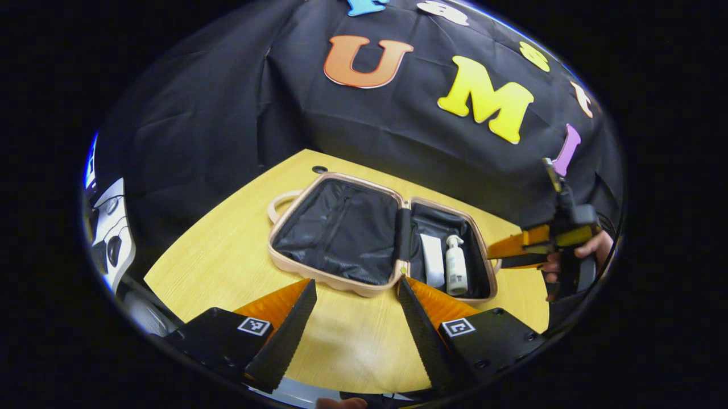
Query: Between the point at (316, 83) and the point at (286, 259), which is further from where the shot was taken?
Result: Between the point at (286, 259) and the point at (316, 83), the greater distance from the camera belongs to the point at (316, 83).
Query: At which pixel can you see the white pump bottle, and how far away, in centimeters?
Result: (455, 266), 33.3 cm
Query: Find a looped handle. Give the pixel, then the depth in centimeters.
Result: (277, 202), 35.0 cm
Query: Do you have the white tube in sight? True or false?
Result: true
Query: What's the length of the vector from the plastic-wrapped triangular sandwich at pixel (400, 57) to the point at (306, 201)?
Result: I'd need a view that shows the plastic-wrapped triangular sandwich, and this one doesn't.
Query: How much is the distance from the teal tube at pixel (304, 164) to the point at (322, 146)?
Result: I don't see a teal tube.
